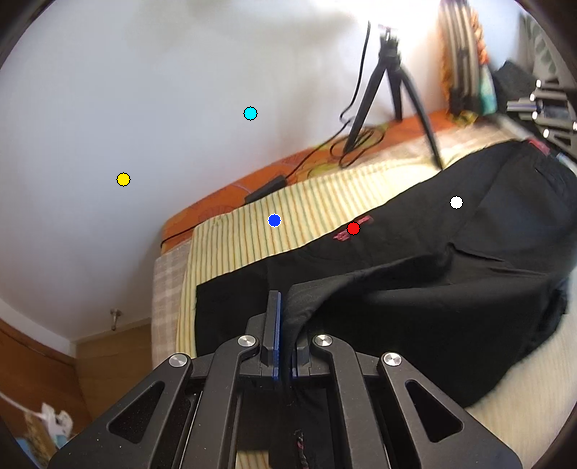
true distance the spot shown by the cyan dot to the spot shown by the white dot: 31.8 cm
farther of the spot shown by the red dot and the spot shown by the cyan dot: the spot shown by the cyan dot
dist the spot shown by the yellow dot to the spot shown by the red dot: 38.6 cm
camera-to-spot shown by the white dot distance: 20.8 cm
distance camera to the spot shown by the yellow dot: 31.2 cm
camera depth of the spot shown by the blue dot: 28.9 cm
